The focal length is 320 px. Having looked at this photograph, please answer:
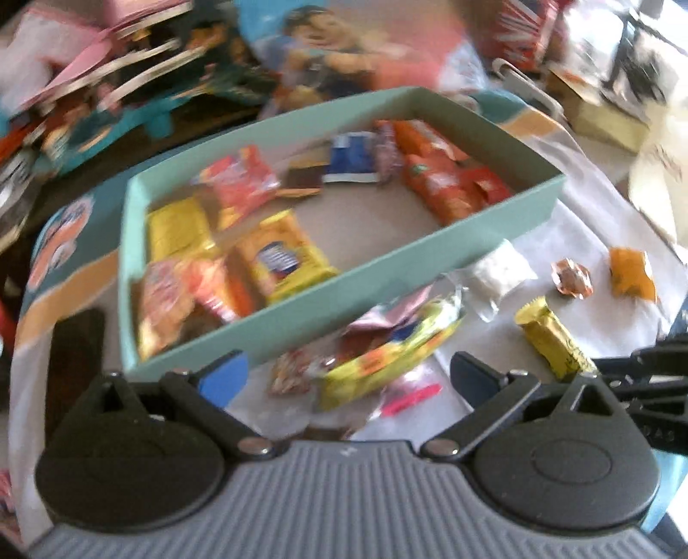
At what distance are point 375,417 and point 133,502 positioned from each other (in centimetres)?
16.6

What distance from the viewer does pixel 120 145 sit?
420 millimetres

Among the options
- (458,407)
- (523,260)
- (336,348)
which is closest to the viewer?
(458,407)

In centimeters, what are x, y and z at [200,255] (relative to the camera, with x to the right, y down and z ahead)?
(-12.4, -1.8, 25.2)

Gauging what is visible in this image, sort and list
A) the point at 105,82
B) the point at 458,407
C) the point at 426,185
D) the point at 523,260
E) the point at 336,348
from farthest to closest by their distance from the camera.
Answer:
the point at 105,82
the point at 426,185
the point at 523,260
the point at 336,348
the point at 458,407

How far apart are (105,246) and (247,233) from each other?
0.21m

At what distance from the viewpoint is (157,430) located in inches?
2.25

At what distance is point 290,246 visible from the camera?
0.814 ft

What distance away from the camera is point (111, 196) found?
36.6 cm

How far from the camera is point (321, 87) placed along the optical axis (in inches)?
15.25

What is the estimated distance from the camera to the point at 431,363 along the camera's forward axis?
209mm

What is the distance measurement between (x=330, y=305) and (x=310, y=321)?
0.02 metres

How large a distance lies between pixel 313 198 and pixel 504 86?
1.755ft

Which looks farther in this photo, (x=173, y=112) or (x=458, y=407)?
(x=173, y=112)

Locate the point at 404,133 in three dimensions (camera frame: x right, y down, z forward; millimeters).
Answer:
(68, -169, 348)

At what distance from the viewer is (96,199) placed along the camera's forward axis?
0.37 m

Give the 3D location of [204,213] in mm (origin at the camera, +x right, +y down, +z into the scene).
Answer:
(-150, -67, 310)

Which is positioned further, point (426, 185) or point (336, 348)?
point (426, 185)

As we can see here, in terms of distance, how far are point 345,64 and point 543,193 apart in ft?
1.03

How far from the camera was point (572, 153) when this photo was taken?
0.36 m

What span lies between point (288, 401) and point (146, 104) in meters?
0.49

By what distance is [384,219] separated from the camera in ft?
0.95

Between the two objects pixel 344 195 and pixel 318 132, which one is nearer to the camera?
pixel 344 195
